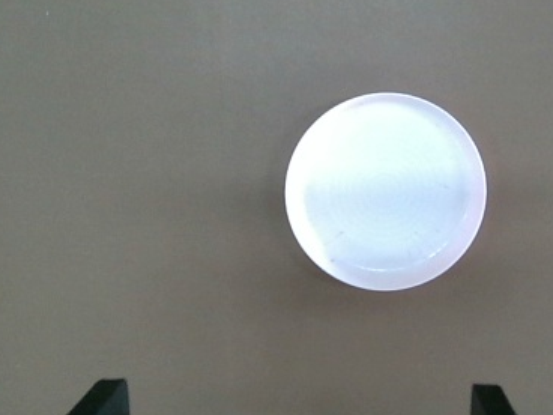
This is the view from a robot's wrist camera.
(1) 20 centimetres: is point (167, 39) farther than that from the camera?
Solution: Yes
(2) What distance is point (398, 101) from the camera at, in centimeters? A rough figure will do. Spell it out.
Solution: Fifty-one centimetres
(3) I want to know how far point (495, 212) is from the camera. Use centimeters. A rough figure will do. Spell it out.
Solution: Fifty-four centimetres
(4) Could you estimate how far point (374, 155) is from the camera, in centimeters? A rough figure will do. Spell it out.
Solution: Fifty-three centimetres
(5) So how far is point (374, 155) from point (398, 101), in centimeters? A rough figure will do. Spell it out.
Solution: Five centimetres
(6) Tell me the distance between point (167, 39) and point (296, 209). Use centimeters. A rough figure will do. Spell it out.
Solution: Twenty centimetres
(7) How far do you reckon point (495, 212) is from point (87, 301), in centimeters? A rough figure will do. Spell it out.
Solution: Forty-one centimetres
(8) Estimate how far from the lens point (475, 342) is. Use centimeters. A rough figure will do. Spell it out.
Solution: Fifty-six centimetres
